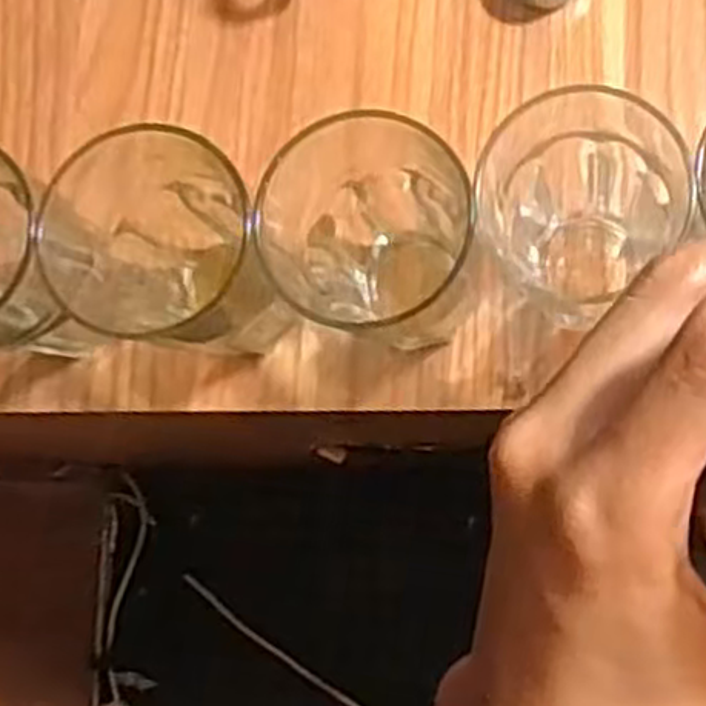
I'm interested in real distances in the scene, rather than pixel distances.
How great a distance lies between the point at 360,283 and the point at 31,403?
19.0 cm

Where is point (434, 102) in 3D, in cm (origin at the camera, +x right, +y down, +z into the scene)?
(4.4, -13.0, 56.3)

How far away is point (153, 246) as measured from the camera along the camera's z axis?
52.8cm

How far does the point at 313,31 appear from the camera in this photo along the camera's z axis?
0.58 m

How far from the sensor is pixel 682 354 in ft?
0.63

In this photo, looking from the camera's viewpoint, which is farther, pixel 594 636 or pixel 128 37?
pixel 128 37

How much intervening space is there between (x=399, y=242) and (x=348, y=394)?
0.269 feet

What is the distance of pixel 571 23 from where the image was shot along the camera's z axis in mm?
553

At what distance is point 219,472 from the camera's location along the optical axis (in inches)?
64.56

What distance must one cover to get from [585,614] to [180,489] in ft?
4.73

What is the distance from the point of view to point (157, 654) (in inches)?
63.88

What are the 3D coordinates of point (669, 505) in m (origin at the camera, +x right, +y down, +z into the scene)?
(0.062, 0.030, 0.203)

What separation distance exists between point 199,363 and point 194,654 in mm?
1169

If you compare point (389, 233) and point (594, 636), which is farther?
point (389, 233)

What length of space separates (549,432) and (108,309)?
313mm

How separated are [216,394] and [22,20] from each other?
24.0cm

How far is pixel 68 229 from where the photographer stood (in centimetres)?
50.8

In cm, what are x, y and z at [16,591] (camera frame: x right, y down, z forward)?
(-41.3, 29.9, 141.3)

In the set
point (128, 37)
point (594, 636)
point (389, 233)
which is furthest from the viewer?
point (128, 37)

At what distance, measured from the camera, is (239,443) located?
1.65 meters

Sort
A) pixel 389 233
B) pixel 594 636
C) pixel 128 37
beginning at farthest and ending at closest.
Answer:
1. pixel 128 37
2. pixel 389 233
3. pixel 594 636

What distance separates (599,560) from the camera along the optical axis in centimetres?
20.8
